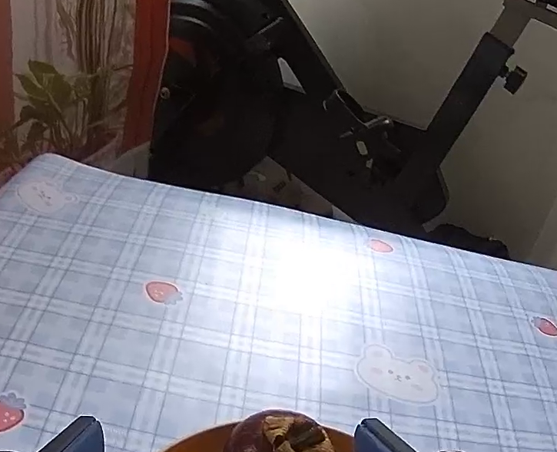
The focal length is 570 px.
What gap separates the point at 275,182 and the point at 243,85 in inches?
11.66

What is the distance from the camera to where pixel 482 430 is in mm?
379

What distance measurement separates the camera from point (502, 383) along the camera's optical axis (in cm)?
42.4

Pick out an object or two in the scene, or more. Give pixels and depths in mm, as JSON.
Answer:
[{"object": "blue checked tablecloth", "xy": [237, 294], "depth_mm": 452}]

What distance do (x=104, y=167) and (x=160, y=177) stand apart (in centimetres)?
27.2

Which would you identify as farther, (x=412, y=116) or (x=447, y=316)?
(x=412, y=116)

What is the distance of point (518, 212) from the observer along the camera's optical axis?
1.360 metres

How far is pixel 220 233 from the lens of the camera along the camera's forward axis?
0.517 meters

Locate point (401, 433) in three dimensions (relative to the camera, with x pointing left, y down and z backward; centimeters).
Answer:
(-8.5, 13.8, -36.3)

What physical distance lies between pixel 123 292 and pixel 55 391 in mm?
110

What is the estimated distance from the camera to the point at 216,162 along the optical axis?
52.58 inches

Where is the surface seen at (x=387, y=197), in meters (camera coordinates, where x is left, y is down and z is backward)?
(-0.232, -0.063, -1.207)

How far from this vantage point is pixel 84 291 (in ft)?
1.372

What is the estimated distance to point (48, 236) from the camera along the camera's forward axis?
46.5cm

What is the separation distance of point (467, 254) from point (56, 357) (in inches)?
16.48

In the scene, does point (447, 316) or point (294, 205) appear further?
point (294, 205)

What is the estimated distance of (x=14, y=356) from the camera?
350 millimetres

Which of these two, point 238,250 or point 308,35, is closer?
point 238,250
